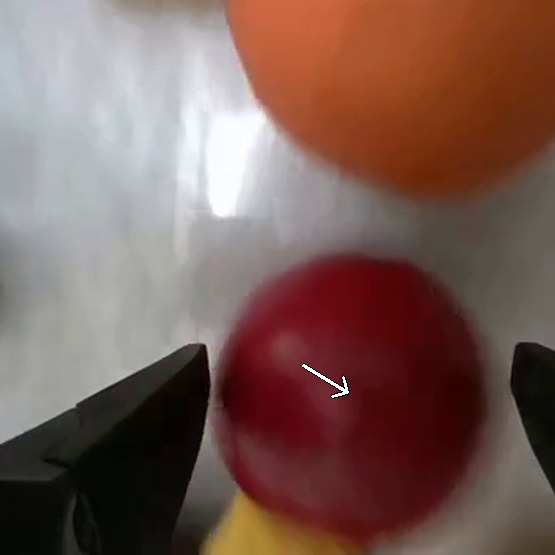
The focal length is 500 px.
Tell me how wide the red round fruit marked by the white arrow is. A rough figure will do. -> 6 cm
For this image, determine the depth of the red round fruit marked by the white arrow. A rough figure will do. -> 10 cm
